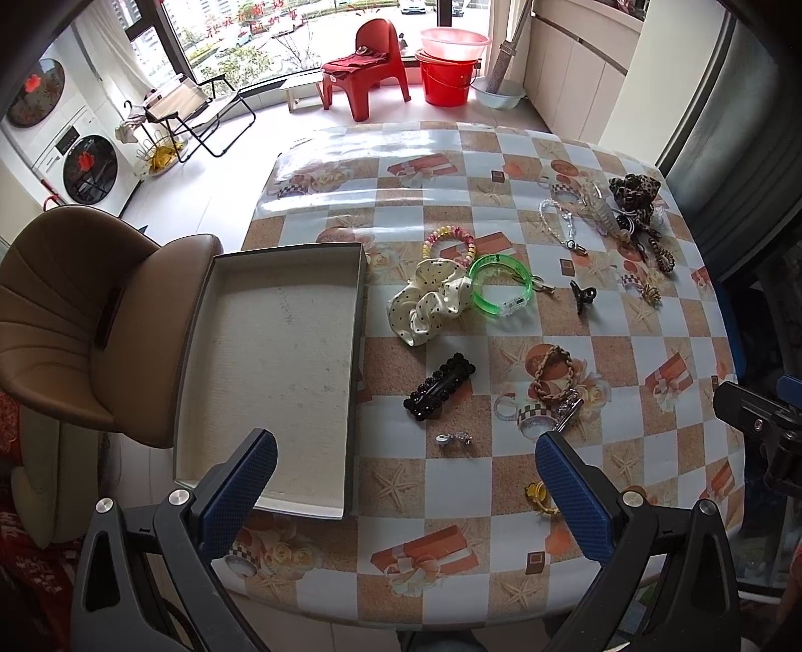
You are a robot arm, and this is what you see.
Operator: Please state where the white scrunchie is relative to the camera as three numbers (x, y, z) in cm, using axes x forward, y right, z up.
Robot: (30.1, 3.4, 4.9)
